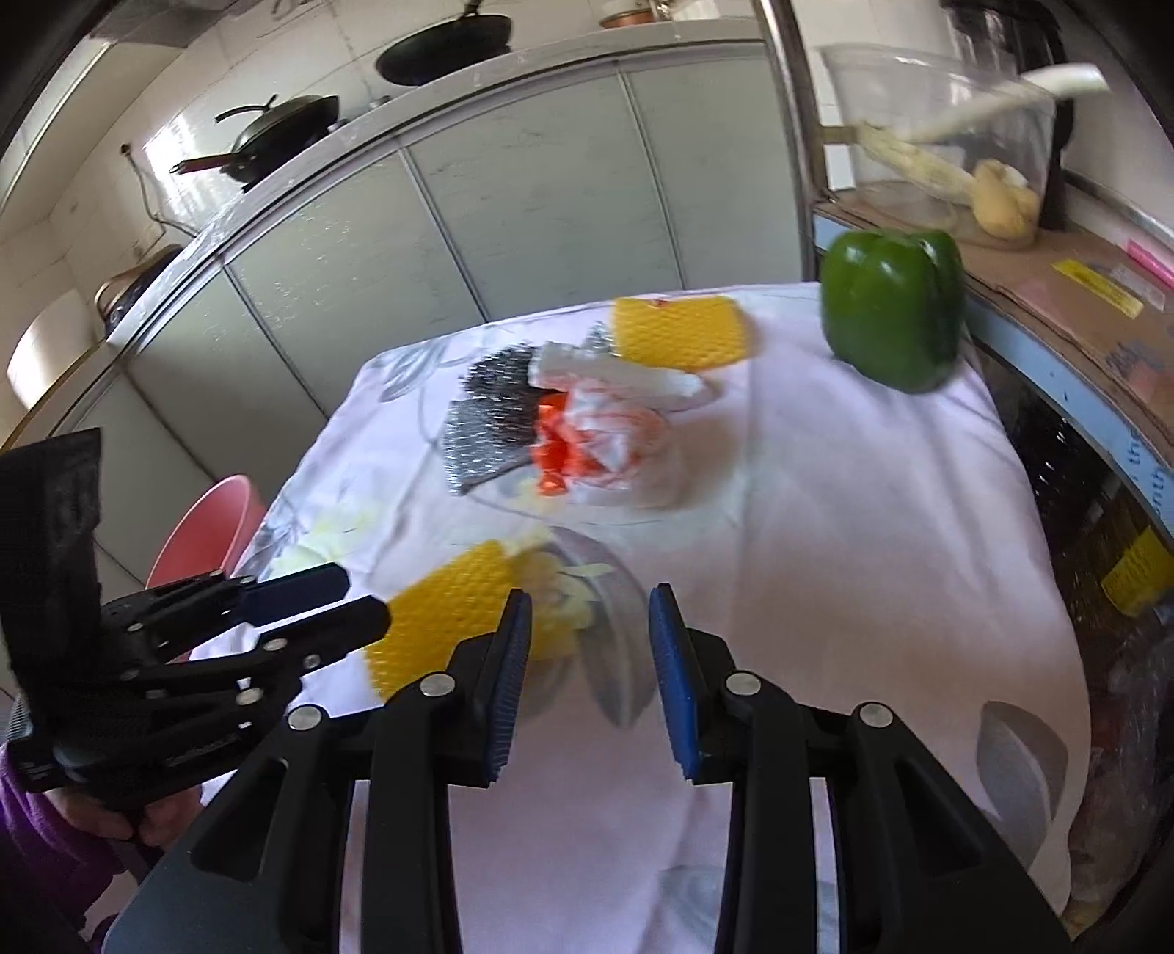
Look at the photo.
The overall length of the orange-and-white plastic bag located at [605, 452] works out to 0.07 m.
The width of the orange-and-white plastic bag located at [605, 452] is 0.05 m.
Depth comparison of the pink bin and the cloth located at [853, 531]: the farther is the pink bin.
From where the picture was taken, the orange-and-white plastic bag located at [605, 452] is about 0.19 m away.
